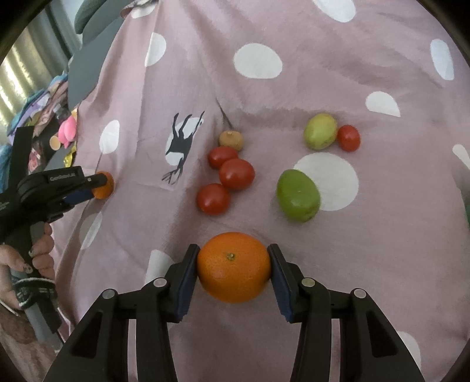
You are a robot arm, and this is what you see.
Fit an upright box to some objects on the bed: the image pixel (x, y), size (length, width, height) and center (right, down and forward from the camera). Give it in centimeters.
1. green oval fruit: [298, 196], [3.8, 2.9, 2.7], [4.8, 0.7, 13.6] cm
2. red tomato: [212, 199], [2.6, 2.5, 2.1], [-1.7, 1.0, 15.8] cm
3. red tomato: [235, 174], [3.0, 2.3, 2.5], [0.3, -1.2, 16.5] cm

